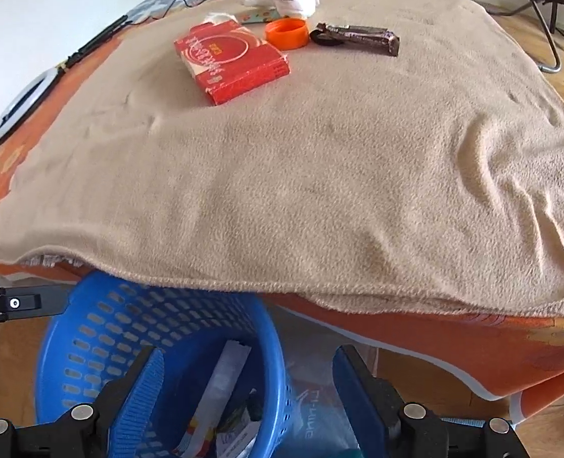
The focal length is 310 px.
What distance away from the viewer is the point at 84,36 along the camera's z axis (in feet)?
2.66

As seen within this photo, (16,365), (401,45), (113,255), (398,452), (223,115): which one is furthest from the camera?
(16,365)

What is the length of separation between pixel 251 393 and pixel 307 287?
0.980ft

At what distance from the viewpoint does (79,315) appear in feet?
0.84

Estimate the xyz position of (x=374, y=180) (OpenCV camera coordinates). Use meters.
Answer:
(0.056, -0.030, 0.181)

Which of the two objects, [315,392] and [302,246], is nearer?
[302,246]

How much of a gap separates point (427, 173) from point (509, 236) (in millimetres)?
64

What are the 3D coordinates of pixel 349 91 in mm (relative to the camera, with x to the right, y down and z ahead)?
(55, -109, 226)

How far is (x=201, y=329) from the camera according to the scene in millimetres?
394

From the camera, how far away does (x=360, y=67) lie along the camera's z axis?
9.65 inches

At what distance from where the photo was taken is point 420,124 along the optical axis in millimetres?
196

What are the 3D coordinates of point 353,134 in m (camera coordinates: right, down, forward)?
(0.049, -0.065, 0.201)

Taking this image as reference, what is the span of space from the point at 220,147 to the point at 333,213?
0.10 m

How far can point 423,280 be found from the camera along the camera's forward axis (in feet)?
0.47

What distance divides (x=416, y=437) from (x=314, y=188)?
0.15 m

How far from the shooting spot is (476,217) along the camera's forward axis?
6.22 inches

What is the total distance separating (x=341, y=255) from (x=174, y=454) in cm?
35.3

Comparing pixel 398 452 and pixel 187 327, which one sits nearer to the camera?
pixel 398 452

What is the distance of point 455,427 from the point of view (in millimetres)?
65

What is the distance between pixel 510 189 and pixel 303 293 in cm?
15.2

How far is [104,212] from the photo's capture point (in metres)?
0.21

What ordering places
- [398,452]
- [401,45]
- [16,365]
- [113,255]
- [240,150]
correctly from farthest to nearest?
[16,365] → [401,45] → [240,150] → [113,255] → [398,452]

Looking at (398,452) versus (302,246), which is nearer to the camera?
(398,452)
